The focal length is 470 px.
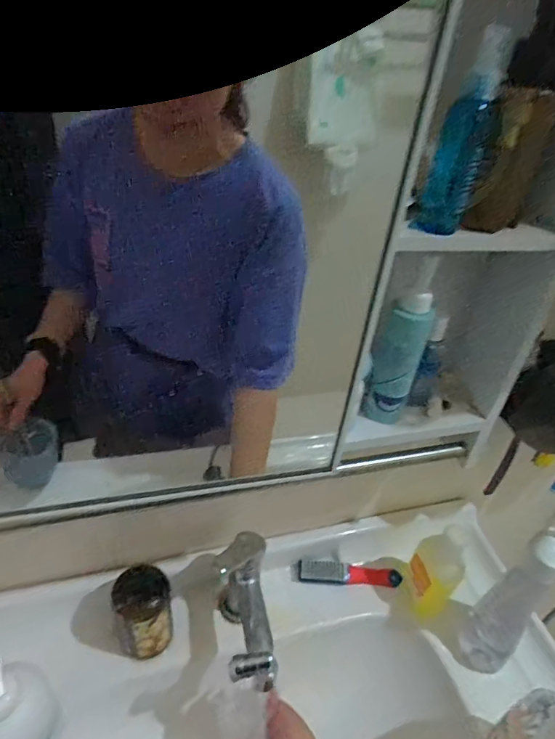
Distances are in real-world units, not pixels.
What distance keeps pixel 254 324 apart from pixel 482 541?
49.7 centimetres

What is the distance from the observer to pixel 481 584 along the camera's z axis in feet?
2.37

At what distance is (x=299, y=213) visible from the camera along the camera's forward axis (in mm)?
730

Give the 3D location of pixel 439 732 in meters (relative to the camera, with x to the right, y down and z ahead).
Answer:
(0.202, 0.454, 0.590)

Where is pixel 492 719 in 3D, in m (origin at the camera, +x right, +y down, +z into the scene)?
(0.262, 0.426, 0.575)

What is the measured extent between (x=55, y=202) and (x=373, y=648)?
0.84m

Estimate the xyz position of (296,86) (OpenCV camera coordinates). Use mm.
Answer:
(58, -857, 1432)

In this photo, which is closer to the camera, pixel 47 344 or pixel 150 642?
pixel 150 642

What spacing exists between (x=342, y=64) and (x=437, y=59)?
1.29 meters

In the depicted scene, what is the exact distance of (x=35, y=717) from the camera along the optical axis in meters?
0.45

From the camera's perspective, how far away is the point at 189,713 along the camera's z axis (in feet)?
2.06

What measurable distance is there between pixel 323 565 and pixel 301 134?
1.28 m

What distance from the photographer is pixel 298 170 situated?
152.7cm

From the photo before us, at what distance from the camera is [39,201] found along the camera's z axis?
77.7cm

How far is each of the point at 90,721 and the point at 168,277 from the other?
62.8cm

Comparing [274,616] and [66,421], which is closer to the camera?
[274,616]

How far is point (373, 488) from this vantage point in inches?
28.55

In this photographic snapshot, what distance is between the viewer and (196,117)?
0.70 metres

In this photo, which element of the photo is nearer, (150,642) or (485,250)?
(485,250)

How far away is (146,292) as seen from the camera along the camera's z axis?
815 millimetres

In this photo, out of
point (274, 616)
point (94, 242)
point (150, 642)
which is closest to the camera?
point (150, 642)

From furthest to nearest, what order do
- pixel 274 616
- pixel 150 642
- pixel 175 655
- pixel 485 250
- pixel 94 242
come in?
pixel 94 242, pixel 274 616, pixel 175 655, pixel 150 642, pixel 485 250

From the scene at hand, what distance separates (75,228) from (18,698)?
0.66m
